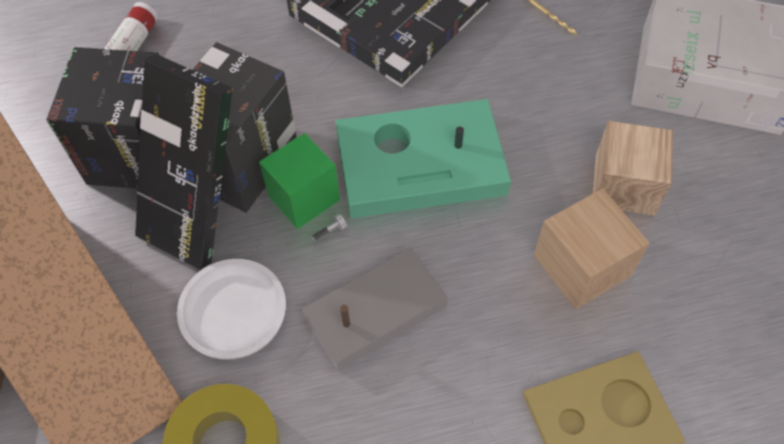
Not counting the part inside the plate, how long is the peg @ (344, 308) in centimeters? 2.5 cm.
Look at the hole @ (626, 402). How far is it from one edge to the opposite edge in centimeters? 3.1 cm.
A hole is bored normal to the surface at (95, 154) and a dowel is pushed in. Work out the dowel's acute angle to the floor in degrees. 0 deg.
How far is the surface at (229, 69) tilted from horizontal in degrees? 0 deg.
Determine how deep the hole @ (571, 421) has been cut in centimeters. 0.5 cm.
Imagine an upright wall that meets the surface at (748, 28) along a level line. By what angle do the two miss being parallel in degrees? 90 deg.
